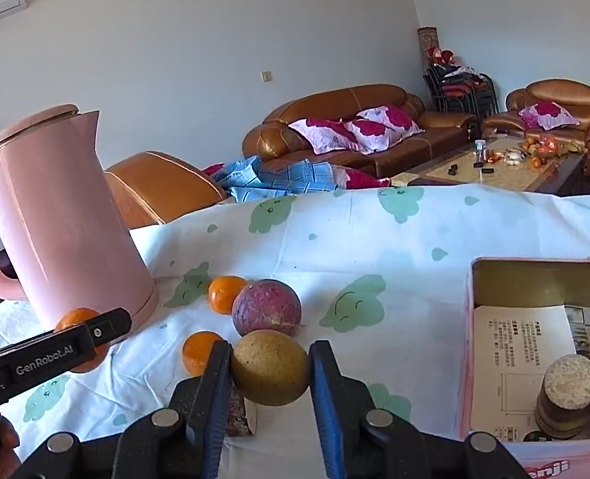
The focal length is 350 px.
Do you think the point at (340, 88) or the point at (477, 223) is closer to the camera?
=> the point at (477, 223)
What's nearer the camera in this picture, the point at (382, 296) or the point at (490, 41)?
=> the point at (382, 296)
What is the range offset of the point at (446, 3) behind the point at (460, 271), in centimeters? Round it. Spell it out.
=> three hundred seven centimetres
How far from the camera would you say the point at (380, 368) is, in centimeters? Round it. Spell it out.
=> twenty-one centimetres
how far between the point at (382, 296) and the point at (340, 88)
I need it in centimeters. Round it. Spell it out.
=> three hundred thirty-one centimetres
